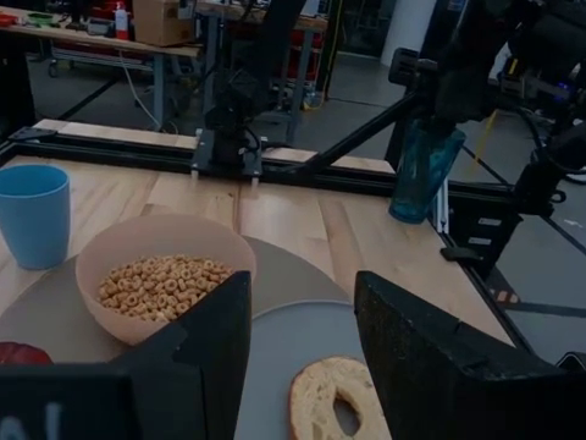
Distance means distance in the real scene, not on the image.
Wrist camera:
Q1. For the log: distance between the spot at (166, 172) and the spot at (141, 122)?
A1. 2760 millimeters

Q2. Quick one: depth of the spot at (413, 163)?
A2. 655 millimeters

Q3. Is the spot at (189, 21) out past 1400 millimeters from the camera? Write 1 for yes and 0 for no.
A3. 1

